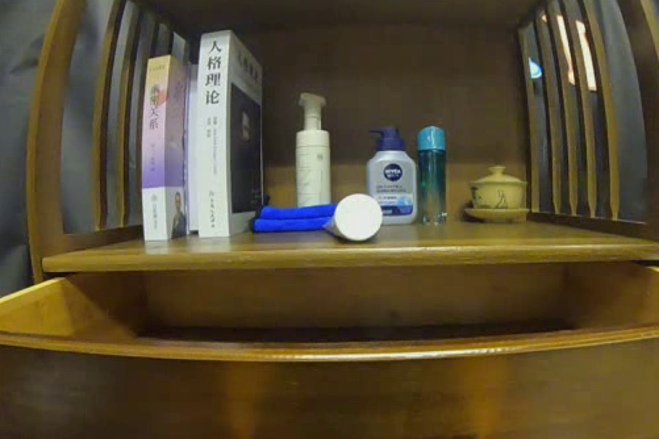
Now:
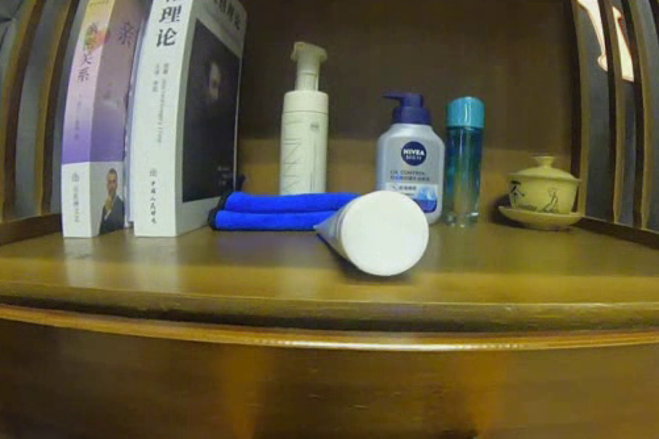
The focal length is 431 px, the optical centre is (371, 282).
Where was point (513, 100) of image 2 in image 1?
[474, 120]
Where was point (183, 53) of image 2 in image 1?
[225, 109]
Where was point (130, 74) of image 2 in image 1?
[184, 122]
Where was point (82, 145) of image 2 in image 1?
[157, 175]
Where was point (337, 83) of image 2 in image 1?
[334, 122]
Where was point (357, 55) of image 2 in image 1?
[350, 93]
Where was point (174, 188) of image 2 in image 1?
[227, 204]
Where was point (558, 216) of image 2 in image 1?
[508, 211]
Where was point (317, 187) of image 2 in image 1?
[325, 200]
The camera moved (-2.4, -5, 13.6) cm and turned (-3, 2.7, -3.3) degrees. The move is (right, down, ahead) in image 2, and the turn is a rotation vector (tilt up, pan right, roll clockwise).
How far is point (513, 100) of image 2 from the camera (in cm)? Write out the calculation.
In image 1: (474, 120)
Lens distortion: too large to triangulate
Depth by eye ≈ 44.2 cm
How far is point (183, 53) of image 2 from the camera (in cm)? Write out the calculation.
In image 1: (225, 109)
Lens distortion: too large to triangulate
Depth by eye ≈ 24.3 cm
